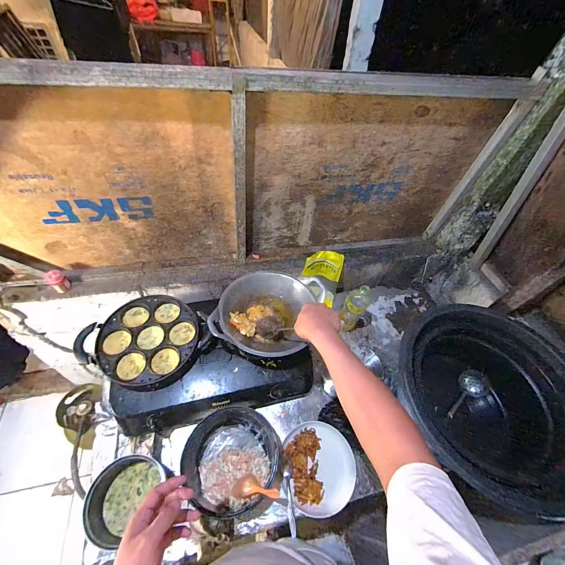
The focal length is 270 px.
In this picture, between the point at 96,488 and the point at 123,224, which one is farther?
the point at 123,224

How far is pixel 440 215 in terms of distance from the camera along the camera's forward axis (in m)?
1.07

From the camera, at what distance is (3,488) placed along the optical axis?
3.967 feet

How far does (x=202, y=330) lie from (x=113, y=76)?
0.63 metres

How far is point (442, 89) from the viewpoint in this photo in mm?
697

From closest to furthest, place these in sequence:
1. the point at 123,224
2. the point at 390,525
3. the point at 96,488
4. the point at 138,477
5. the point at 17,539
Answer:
the point at 390,525, the point at 96,488, the point at 138,477, the point at 123,224, the point at 17,539

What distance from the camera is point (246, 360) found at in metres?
0.84

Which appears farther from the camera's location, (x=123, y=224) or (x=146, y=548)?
(x=123, y=224)

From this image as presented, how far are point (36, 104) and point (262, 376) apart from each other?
839 millimetres

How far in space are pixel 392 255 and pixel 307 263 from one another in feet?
1.32

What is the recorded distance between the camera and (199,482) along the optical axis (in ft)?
2.40

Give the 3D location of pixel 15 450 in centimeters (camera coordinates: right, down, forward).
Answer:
(-128.7, 81.1, 128.7)

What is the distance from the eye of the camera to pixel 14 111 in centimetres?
56.3

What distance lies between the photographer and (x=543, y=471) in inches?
27.52

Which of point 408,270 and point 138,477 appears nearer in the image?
point 138,477

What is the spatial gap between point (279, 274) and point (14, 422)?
5.284 ft

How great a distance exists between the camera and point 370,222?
3.444 ft

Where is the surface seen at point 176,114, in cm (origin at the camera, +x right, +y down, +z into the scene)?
(-24.6, -39.1, 62.1)

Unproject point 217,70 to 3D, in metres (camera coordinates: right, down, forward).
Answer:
(-0.134, -0.440, 0.555)

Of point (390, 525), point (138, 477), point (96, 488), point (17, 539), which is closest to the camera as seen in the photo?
point (390, 525)

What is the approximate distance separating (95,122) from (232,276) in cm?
57.9

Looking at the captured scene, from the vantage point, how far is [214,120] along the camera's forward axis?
658 mm

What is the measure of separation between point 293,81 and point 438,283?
107.9cm
